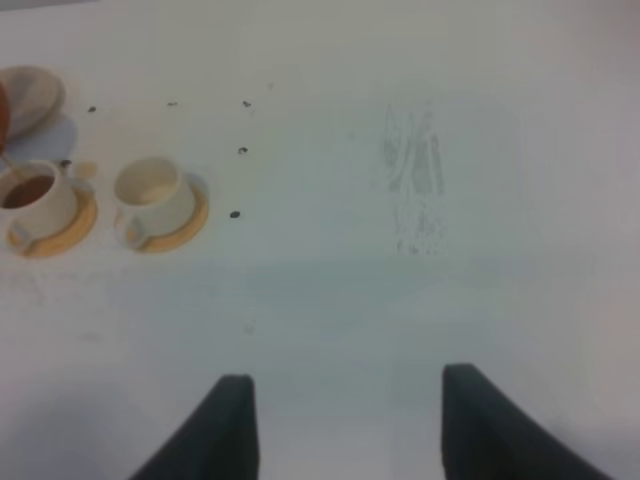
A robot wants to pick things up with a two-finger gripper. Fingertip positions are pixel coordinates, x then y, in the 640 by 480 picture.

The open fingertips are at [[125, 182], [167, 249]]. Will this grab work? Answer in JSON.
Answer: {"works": true}

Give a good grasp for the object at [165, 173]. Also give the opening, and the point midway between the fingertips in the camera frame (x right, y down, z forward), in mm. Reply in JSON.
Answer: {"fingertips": [[107, 230], [204, 186]], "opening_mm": 80, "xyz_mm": [-125, -28, 470]}

